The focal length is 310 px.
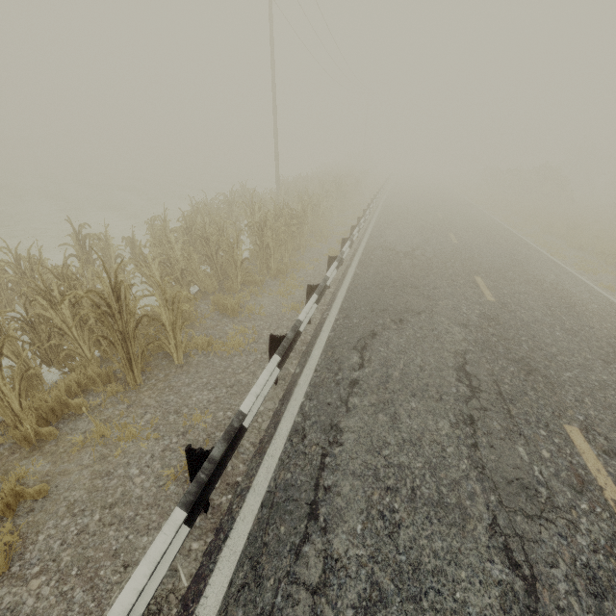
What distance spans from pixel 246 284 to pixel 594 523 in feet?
23.9

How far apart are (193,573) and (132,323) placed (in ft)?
9.98

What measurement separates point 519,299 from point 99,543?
9166mm

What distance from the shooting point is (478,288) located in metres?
8.34

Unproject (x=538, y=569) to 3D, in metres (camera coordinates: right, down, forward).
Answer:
(1.98, 2.24, 2.64)

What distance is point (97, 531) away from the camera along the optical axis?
2922 mm

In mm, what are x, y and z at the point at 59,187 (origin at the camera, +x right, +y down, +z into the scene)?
(-19754, -9590, 24453)

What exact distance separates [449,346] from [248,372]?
3644 millimetres

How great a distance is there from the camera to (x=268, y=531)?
286cm

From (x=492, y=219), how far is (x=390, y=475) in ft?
65.8

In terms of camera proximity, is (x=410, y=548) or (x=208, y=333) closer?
(x=410, y=548)

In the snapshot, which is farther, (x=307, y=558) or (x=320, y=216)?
(x=320, y=216)

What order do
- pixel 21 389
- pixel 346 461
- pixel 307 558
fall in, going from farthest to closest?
pixel 21 389 > pixel 346 461 > pixel 307 558

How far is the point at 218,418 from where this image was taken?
4.21 m

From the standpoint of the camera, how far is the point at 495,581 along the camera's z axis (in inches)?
100

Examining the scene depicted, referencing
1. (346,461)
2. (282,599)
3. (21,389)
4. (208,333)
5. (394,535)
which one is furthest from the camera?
(208,333)

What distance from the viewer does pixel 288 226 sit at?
9.53 meters

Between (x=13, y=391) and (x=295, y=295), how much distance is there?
539cm

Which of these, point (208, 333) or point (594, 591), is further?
point (208, 333)

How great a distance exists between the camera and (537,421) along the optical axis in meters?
4.16

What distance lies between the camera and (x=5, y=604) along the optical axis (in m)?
2.43

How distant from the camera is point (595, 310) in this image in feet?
25.3

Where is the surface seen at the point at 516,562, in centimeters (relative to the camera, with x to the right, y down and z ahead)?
(181, 222, 268)
